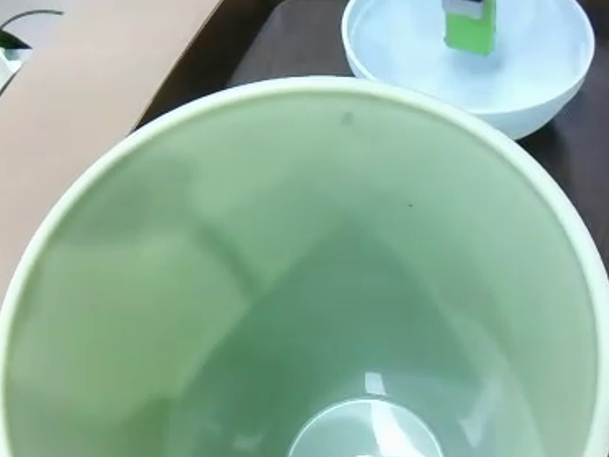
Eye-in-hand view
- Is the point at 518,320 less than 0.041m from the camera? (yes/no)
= No
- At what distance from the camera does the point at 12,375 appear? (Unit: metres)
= 0.077
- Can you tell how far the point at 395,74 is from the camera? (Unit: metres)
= 0.271
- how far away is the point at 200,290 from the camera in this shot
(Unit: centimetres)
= 11.8
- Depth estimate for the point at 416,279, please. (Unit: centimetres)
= 12.5
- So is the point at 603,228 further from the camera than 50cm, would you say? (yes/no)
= No
